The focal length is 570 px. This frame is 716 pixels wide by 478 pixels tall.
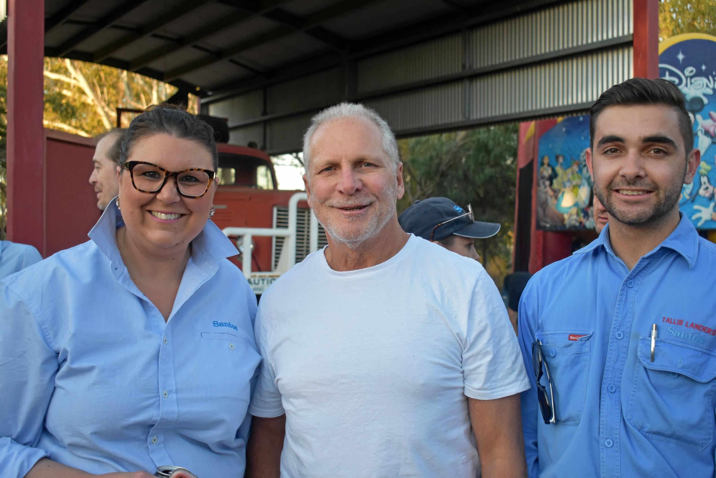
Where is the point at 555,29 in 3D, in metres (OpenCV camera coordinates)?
(2.53, -2.68, 7.37)

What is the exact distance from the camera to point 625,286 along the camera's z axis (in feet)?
6.04

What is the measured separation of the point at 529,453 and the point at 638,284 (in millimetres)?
692

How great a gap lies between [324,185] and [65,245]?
381 cm

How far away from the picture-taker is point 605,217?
3.73m

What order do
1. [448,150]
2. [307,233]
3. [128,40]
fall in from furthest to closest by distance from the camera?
[448,150]
[128,40]
[307,233]

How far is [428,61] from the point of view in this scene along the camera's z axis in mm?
8633

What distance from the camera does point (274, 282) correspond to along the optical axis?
2.15 m

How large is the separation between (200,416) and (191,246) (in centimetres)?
68

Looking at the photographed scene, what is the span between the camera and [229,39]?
344 inches

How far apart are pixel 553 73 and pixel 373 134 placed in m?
6.22

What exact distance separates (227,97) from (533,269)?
6851mm

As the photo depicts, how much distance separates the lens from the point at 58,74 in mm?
21359

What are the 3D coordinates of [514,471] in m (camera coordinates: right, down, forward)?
(0.49, 0.73, 1.80)

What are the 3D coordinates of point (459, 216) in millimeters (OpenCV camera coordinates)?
(612, -134, 3455)

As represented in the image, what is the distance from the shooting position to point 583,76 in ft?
23.2

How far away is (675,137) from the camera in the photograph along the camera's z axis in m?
1.81

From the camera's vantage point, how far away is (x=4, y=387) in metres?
1.72

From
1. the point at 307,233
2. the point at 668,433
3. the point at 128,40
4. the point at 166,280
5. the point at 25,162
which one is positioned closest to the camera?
the point at 668,433

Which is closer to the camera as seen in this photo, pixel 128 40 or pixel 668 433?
pixel 668 433

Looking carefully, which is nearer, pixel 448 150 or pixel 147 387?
pixel 147 387

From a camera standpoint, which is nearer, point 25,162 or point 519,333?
point 519,333

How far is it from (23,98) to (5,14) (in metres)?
0.59
